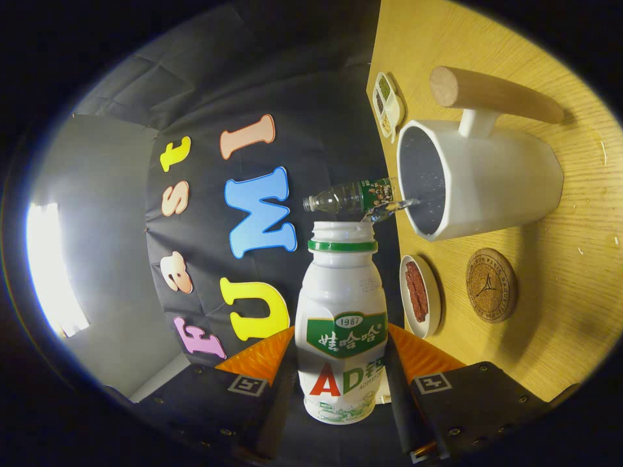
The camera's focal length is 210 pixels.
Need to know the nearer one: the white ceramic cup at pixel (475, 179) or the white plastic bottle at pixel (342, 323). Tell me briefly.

Pretty sure it's the white ceramic cup.

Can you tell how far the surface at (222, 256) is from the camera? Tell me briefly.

Its depth is about 79.5 cm.

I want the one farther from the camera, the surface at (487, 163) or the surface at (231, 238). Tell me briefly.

The surface at (231, 238) is the more distant one.

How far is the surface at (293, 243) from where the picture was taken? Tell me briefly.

Roughly 73.5 cm from the viewpoint.

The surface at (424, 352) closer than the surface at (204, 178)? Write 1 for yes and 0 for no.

1

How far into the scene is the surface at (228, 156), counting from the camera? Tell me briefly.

76.7 cm.

